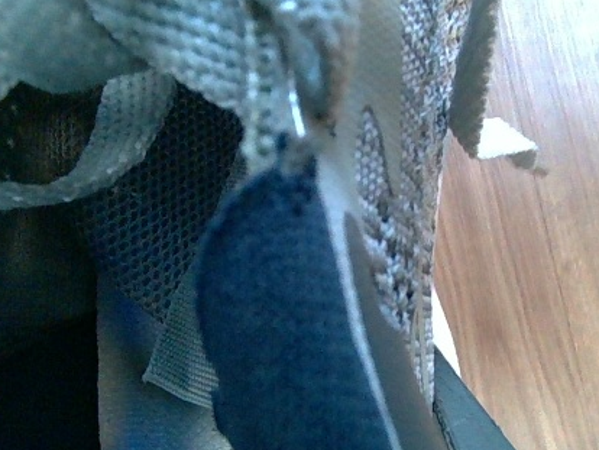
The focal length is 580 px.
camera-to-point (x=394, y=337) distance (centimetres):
6.5
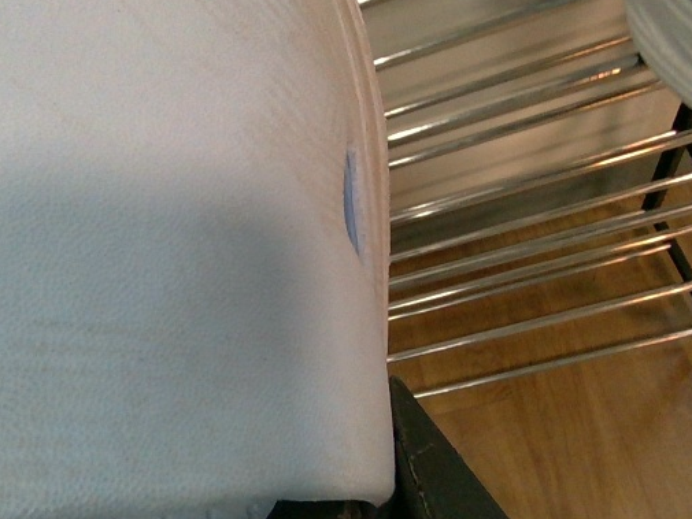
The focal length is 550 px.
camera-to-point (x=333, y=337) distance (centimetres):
7.0
